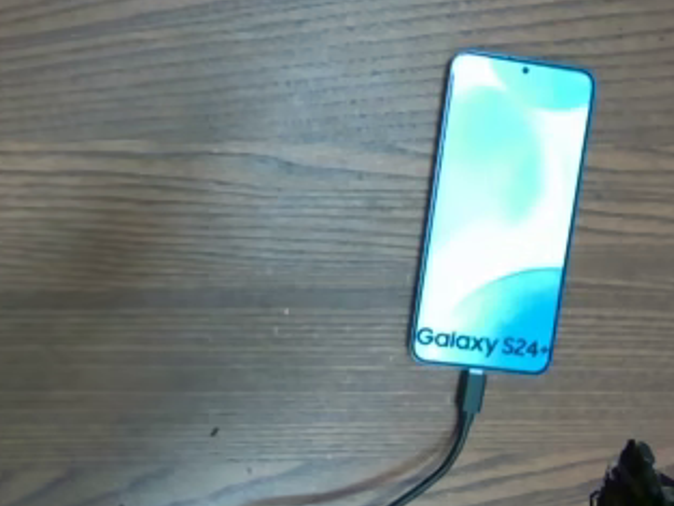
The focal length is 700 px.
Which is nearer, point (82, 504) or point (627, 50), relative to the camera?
point (82, 504)

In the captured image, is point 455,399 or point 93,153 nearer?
point 93,153

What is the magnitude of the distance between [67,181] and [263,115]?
10.1 centimetres

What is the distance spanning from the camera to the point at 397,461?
37.5 cm

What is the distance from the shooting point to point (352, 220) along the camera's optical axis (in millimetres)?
358

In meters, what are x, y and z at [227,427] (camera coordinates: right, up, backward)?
(-0.057, -0.090, -0.357)

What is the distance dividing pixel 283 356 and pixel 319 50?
0.15 m

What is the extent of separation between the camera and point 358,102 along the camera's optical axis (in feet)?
1.16

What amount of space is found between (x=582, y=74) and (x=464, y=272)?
11.6cm

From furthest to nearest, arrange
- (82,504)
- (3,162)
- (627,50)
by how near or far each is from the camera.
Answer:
(627,50)
(82,504)
(3,162)

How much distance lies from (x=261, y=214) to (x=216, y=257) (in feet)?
0.10

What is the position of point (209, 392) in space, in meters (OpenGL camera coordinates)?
(-0.065, -0.071, -0.354)

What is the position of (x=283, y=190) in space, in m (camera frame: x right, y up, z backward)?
(-0.028, 0.031, -0.350)

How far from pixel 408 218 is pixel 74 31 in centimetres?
18.8

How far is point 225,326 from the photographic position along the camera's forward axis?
1.154 ft

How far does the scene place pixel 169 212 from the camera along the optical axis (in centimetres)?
34.2

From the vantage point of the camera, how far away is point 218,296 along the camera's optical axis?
35.0 cm

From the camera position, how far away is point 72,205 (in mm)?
333

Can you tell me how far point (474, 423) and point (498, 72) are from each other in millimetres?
183

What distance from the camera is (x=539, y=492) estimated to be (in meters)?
0.39

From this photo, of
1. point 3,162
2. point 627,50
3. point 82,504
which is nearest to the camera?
point 3,162

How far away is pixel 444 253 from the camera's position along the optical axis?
0.36 meters

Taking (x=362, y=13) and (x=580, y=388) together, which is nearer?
(x=362, y=13)
